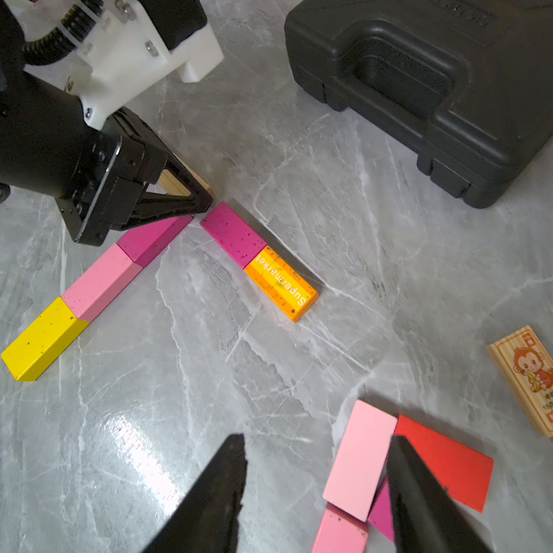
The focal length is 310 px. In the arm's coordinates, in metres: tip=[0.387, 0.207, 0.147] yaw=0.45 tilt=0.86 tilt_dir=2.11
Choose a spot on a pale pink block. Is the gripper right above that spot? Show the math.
Pale pink block: at (359, 457)
Spot straight below the gripper: (337, 430)
Error right in the image ≈ 0.014 m
Error up in the image ≈ -0.015 m
Image right, in the arm's axes = (cos(yaw), sin(yaw)) = (cos(0.45), sin(0.45)) = (0.900, 0.435)
Image up, in the arm's axes = (-sin(yaw), cos(yaw)) = (-0.435, 0.900)
Move = error right · image right + error up · image up = 0.014 · (0.900, 0.435) + (-0.015) · (-0.435, 0.900) = (0.019, -0.007) m
New position = tip + move = (0.387, 0.207) + (0.019, -0.007) = (0.406, 0.200) m
Distance to move = √(0.019² + (-0.007)²) = 0.02025 m
Lined up (within 0.02 m)? 0.02025 ≥ 0.02, so no
